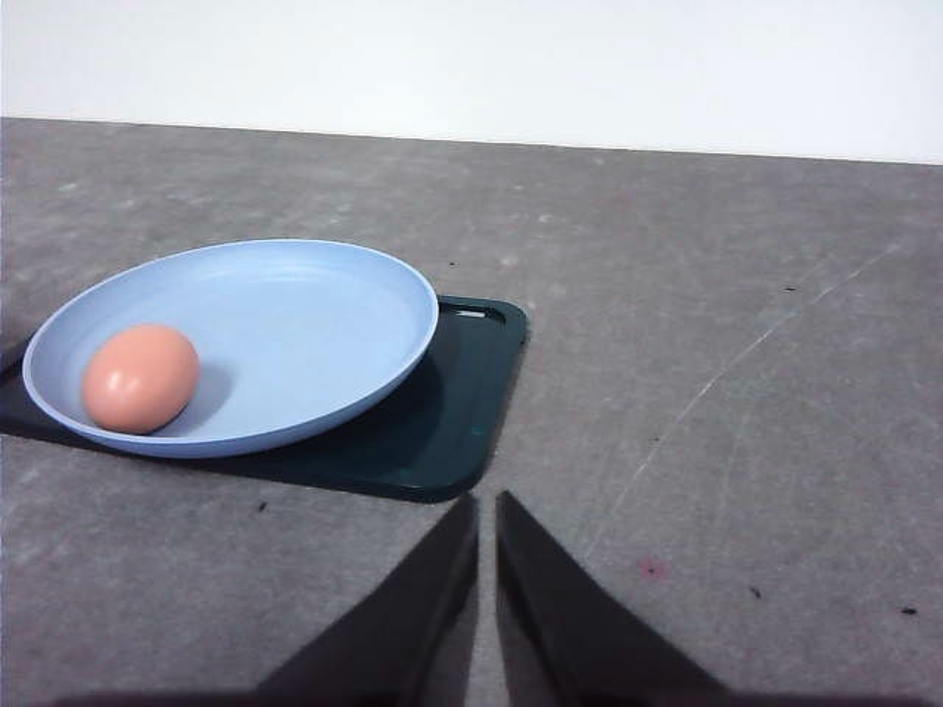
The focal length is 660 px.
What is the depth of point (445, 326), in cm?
39.5
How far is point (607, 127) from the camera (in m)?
0.687
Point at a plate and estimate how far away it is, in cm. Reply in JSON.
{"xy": [305, 330], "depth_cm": 37.9}
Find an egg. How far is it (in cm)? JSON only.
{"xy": [139, 379], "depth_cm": 28.7}
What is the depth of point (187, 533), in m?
0.268
